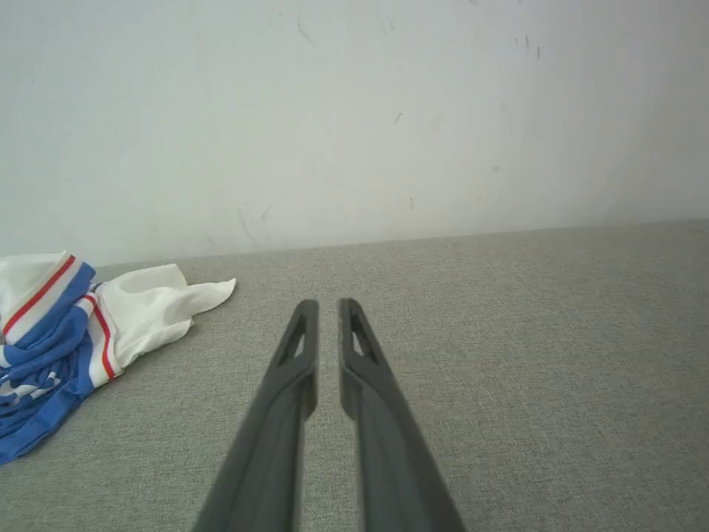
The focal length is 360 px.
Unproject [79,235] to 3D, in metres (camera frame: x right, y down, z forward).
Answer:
(-0.426, -0.047, 0.547)

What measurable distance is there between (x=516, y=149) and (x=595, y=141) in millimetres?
120

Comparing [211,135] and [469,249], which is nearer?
[469,249]

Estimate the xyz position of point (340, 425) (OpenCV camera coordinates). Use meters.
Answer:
(-0.009, 0.102, 0.237)

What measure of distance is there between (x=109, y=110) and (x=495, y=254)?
511 mm

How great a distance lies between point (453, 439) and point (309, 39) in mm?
447

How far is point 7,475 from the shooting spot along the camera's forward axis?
0.22 metres

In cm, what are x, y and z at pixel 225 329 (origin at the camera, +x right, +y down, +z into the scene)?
(-11.3, 5.6, 31.9)

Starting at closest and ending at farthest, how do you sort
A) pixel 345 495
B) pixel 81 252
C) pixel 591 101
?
pixel 345 495 → pixel 591 101 → pixel 81 252

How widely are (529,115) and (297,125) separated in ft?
1.06

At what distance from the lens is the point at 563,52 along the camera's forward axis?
1.536ft

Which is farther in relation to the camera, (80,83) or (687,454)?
(80,83)

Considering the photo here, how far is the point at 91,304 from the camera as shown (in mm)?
292

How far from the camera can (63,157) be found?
479 mm

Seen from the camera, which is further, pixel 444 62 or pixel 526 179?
pixel 526 179

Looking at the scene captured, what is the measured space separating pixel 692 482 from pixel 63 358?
0.42m

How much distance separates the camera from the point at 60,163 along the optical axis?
19.02 inches

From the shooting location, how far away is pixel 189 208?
543 mm

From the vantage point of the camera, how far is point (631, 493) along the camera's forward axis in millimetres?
203

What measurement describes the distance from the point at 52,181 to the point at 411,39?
526 mm

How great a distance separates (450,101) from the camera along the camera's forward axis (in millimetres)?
491

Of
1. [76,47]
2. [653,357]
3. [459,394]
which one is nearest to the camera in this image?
[459,394]

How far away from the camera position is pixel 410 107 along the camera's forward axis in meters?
0.49
